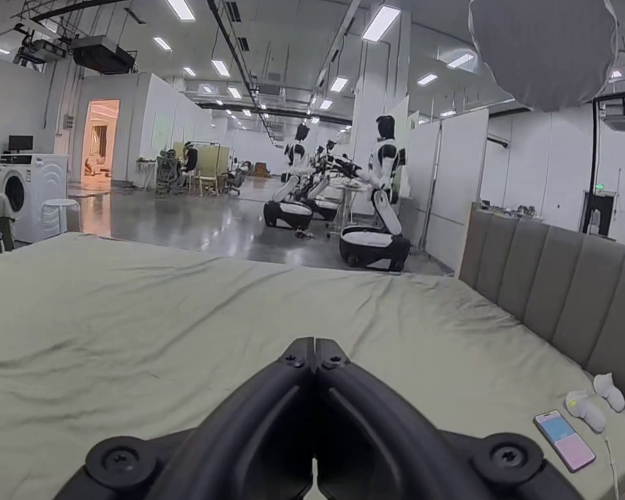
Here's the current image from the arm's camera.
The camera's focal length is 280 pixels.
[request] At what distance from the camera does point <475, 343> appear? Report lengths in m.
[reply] approx. 0.69 m
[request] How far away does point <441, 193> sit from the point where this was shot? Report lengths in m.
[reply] approx. 3.20 m
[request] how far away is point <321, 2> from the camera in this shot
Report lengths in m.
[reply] approx. 5.28 m
